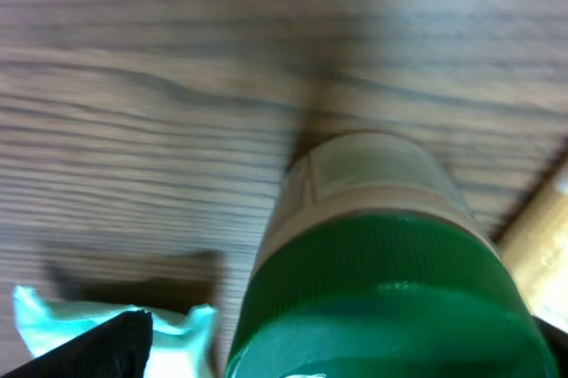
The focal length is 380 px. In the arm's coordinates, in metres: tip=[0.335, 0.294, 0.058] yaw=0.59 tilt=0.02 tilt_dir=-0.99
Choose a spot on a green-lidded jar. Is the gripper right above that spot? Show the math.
Green-lidded jar: at (387, 324)
Spot straight below the gripper: (331, 212)
Error right in the picture ≈ 0.010 m
Error up in the picture ≈ 0.024 m, ignoring height (the point only appears below the landing spot because of the viewpoint)
Picture right, in the arm's axes = (cos(yaw), sin(yaw)) = (cos(0.59), sin(0.59)) = (0.831, 0.556)
Picture up, in the arm's axes = (-sin(yaw), cos(yaw)) = (-0.556, 0.831)
Move = error right · picture right + error up · picture up = 0.010 · (0.831, 0.556) + 0.024 · (-0.556, 0.831) = (-0.005, 0.026) m
Target = tip + move = (0.335, 0.294) + (-0.005, 0.026) = (0.330, 0.320) m
Length of the move = √((-0.005)² + 0.026²) = 0.026 m
Lined up (within 0.02 m)? 0.026 ≥ 0.02, so no
